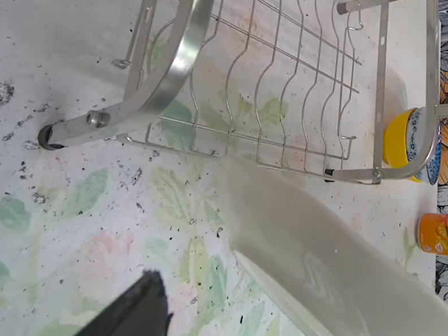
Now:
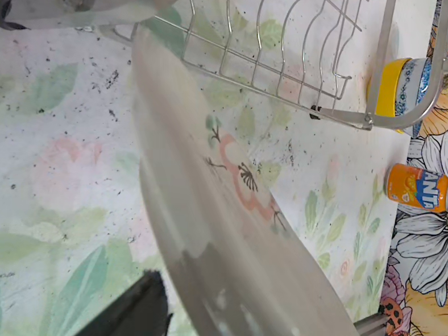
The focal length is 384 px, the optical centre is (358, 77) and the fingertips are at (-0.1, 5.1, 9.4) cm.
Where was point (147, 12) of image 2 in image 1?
[151, 118]
